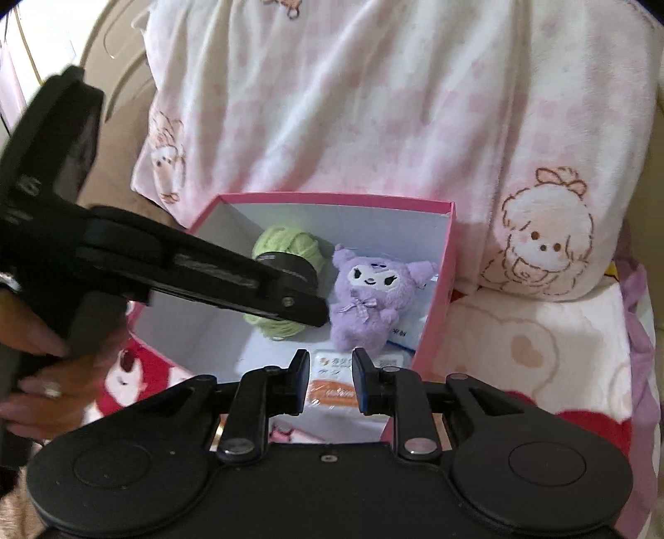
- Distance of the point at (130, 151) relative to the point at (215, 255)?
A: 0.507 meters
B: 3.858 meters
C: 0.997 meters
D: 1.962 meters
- A
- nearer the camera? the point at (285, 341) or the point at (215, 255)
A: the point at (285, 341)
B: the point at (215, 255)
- B
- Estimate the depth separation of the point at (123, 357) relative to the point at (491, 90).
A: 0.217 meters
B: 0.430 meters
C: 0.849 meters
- A
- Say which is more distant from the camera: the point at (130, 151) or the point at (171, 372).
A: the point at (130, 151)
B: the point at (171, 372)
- A
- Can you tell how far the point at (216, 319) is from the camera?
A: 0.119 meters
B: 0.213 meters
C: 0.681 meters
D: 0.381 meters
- D
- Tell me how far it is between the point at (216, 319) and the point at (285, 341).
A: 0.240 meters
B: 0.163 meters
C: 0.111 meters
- C
